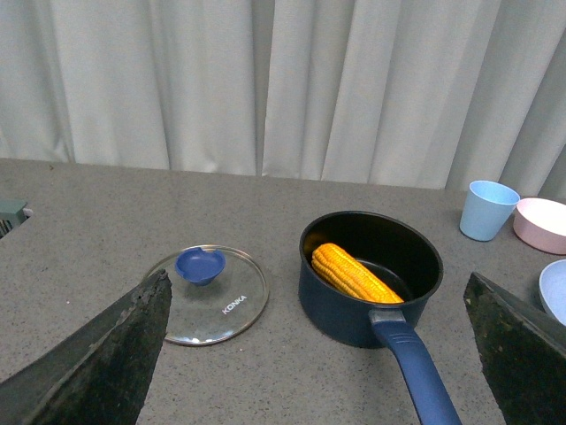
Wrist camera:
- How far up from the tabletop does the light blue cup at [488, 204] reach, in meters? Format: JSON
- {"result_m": 0.08}
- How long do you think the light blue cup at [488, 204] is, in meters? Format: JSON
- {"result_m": 0.11}
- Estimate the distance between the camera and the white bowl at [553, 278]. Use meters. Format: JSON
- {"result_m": 0.50}
